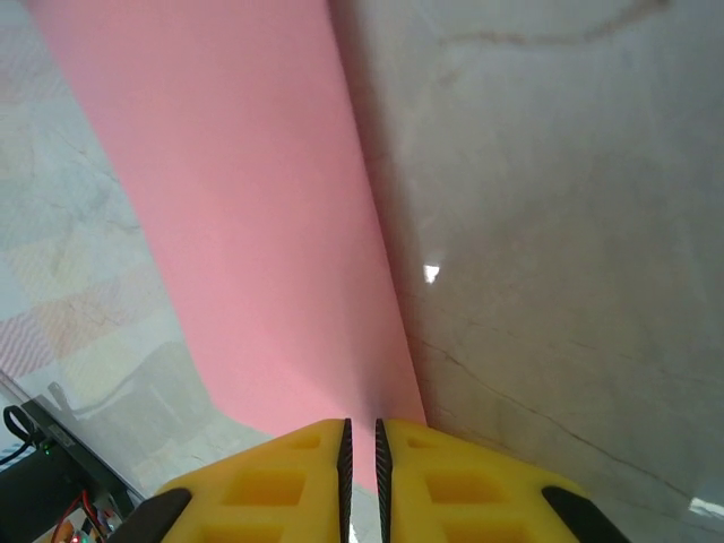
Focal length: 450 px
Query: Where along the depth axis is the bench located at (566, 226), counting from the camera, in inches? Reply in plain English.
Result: In this image, the depth of the bench located at (566, 226) is roughly 2.3 inches.
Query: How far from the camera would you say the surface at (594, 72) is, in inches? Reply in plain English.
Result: From where the picture was taken, the surface at (594, 72) is about 2.0 inches away.
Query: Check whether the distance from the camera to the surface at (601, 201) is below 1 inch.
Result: nope
